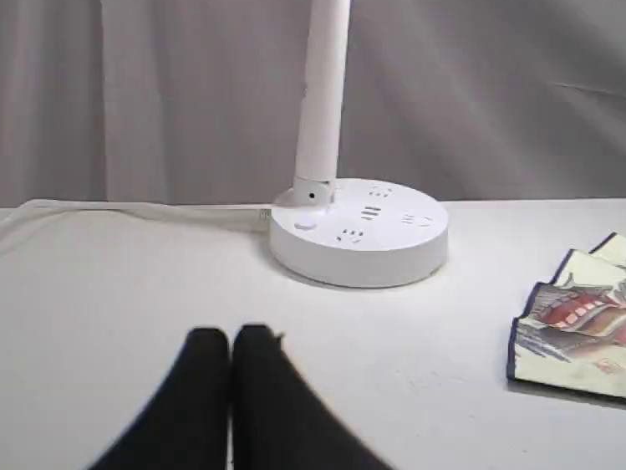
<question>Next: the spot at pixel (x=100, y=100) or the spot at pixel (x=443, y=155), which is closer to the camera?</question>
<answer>The spot at pixel (x=100, y=100).</answer>
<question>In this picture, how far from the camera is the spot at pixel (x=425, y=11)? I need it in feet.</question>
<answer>About 4.7 ft.</answer>
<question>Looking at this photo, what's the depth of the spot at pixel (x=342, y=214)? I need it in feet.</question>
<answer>About 2.0 ft.</answer>
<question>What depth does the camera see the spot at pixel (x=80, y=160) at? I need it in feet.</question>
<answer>About 4.4 ft.</answer>
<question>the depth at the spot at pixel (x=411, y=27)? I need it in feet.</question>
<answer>About 4.7 ft.</answer>
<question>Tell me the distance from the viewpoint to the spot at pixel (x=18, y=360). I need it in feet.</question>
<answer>About 1.6 ft.</answer>
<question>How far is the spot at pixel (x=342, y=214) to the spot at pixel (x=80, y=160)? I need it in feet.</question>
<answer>About 2.8 ft.</answer>
